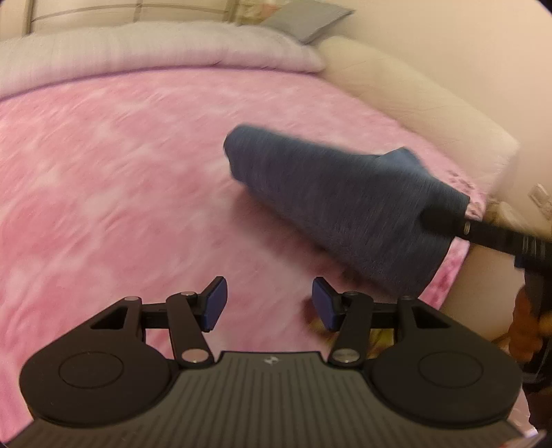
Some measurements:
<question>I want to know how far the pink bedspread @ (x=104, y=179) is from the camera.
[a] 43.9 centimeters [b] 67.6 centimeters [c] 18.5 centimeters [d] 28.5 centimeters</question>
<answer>[d]</answer>
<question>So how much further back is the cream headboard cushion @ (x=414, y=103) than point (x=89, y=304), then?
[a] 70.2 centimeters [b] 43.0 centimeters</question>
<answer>[a]</answer>
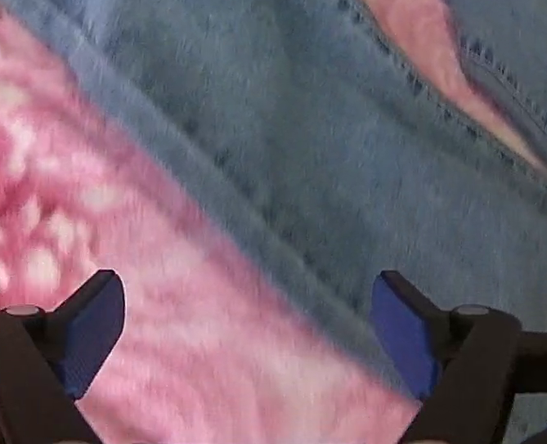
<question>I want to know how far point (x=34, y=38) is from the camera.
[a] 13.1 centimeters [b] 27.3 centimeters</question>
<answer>[b]</answer>
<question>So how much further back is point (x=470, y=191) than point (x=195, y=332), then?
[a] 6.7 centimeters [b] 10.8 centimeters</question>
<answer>[a]</answer>
